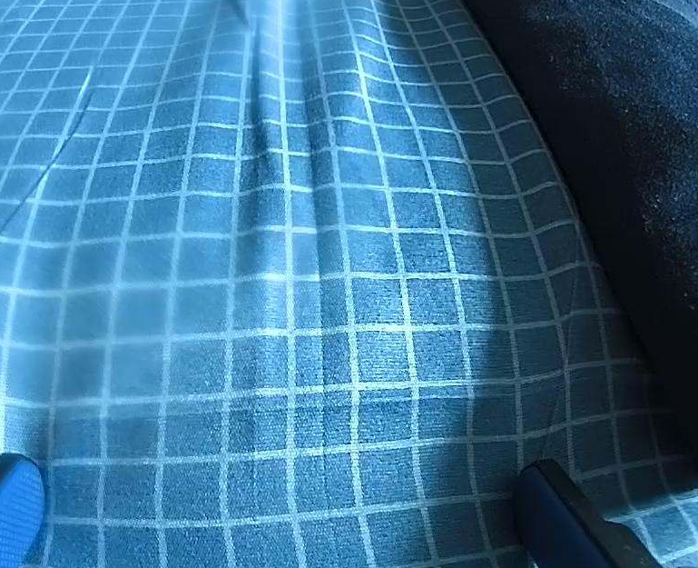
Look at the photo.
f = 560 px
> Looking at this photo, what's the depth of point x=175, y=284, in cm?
Roughly 12.6 centimetres
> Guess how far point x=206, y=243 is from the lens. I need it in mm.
Roughly 133 millimetres
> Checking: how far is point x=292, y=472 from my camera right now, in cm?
Roughly 10.8 centimetres
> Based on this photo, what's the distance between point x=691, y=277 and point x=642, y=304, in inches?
Roughly 0.6 inches
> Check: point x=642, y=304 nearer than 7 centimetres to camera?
Nope
